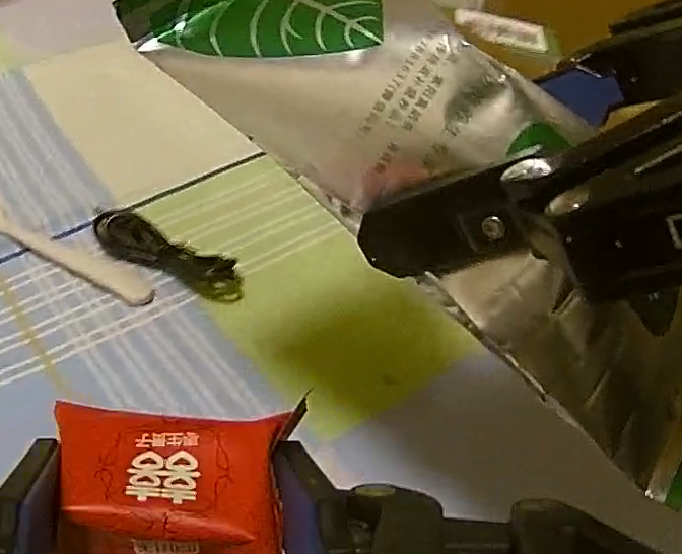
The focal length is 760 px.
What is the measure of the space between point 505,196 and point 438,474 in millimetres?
168

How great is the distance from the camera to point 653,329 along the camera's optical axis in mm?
176

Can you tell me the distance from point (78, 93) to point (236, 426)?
367 millimetres

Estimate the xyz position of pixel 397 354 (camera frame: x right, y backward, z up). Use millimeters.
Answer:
(26, -337, -34)

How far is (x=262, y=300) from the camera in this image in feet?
1.153

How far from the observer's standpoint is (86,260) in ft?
1.152

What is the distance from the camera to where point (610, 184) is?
122 mm

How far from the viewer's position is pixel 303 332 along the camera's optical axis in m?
0.341

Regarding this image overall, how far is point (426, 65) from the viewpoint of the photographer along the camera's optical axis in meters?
0.168

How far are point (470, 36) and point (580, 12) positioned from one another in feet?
0.660

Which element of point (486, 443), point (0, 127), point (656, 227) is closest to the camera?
point (656, 227)

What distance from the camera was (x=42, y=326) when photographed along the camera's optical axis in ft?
1.059

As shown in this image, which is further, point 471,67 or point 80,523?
point 471,67

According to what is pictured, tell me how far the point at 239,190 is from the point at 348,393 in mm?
143

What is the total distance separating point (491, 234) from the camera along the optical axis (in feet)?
0.528

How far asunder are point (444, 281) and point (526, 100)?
46 mm

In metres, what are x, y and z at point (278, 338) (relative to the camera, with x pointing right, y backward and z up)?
(-0.028, -0.336, -0.027)

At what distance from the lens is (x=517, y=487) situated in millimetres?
295

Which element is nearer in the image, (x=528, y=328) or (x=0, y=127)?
(x=528, y=328)

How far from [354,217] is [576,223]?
0.242 feet

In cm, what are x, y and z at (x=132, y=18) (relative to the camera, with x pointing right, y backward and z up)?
(-5.5, -19.4, 7.1)

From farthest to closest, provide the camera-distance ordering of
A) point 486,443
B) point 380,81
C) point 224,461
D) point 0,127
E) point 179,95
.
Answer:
point 179,95 > point 0,127 > point 486,443 > point 380,81 > point 224,461

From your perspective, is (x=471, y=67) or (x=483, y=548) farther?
(x=471, y=67)
